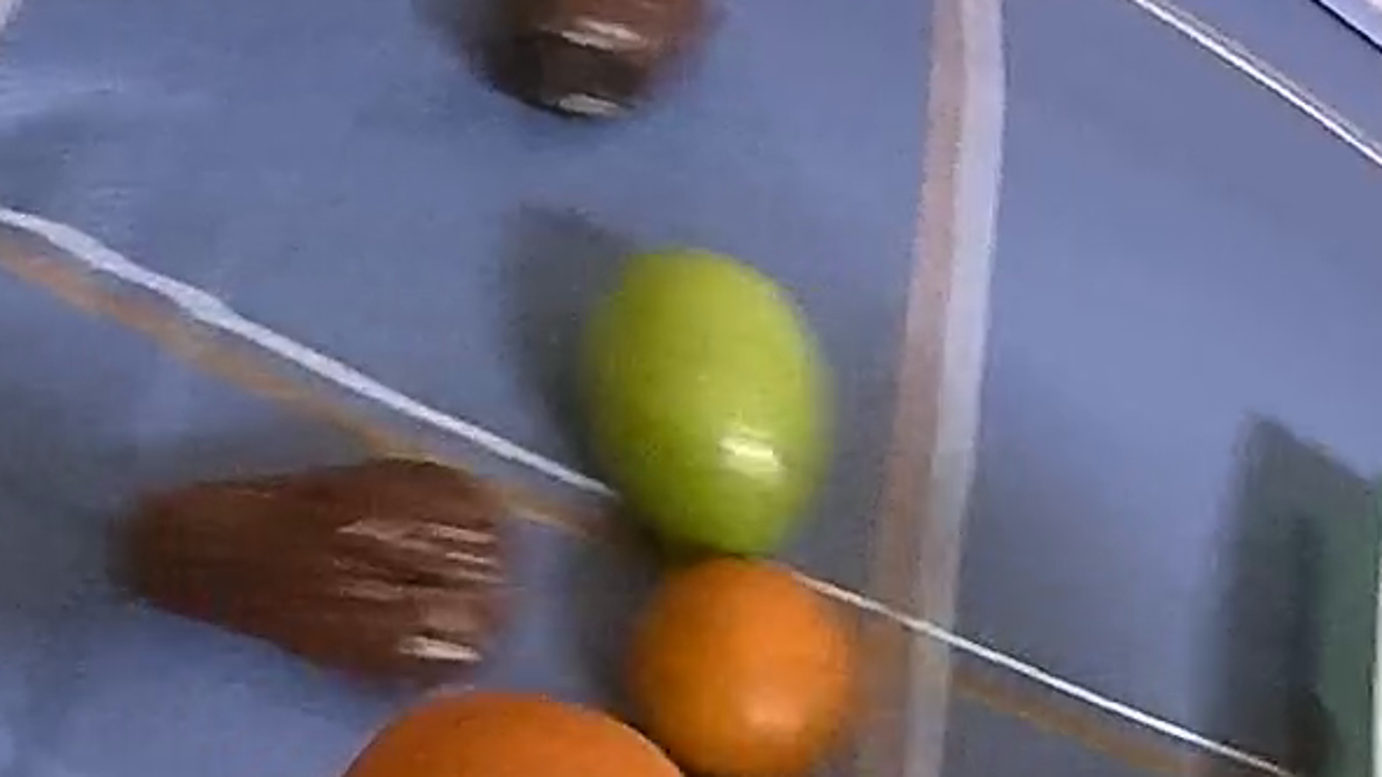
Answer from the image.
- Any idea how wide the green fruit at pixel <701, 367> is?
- 39 millimeters.
